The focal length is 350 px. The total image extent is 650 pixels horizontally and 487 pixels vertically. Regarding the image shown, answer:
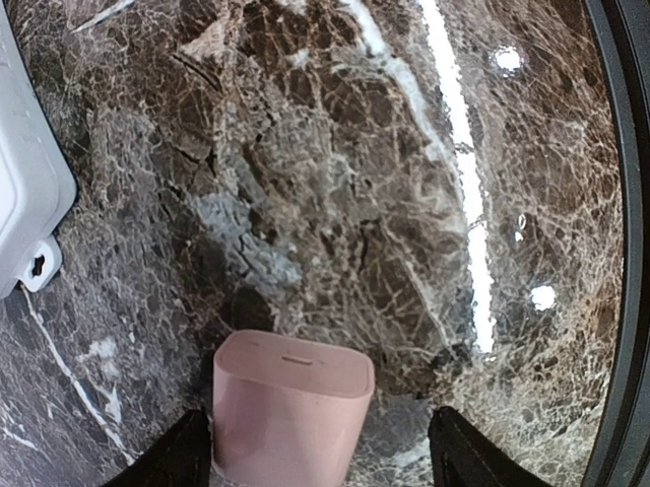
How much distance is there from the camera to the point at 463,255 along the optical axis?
94 millimetres

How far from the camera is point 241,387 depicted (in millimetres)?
79

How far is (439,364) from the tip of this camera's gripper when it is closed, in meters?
0.041

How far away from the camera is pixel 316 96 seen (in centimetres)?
9.1

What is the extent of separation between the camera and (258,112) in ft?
0.306

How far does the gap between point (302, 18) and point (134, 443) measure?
176 mm

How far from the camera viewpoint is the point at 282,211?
98 mm

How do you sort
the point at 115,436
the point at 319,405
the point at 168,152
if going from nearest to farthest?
the point at 319,405 → the point at 168,152 → the point at 115,436

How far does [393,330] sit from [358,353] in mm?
13

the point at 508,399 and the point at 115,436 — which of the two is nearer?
the point at 508,399

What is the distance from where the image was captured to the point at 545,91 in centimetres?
8.2

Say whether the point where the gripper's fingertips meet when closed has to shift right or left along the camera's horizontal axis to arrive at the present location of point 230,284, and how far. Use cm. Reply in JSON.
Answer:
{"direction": "left", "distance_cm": 2.9}

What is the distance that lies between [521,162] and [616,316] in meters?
0.069

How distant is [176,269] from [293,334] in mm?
42

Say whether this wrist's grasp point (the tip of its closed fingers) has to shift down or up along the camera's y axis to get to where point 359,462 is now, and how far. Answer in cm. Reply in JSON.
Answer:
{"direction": "down", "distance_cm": 2.6}

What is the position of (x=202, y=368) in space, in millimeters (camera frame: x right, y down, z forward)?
(-39, 43, 110)

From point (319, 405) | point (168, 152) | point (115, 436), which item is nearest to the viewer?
point (319, 405)

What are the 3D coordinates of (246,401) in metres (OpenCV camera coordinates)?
(-0.017, 0.039, 0.079)

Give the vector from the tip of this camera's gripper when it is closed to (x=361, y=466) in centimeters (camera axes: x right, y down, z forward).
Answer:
(1.4, 2.9, 1.9)

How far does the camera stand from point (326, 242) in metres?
0.098

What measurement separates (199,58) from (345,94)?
1.83 inches

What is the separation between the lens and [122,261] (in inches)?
4.20

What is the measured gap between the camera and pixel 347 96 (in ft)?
0.295

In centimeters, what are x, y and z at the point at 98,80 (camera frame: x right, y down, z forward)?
(-7.7, -5.8, 9.6)

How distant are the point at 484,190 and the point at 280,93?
0.209 feet

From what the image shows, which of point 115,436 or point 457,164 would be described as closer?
point 457,164

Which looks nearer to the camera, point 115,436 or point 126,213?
point 126,213
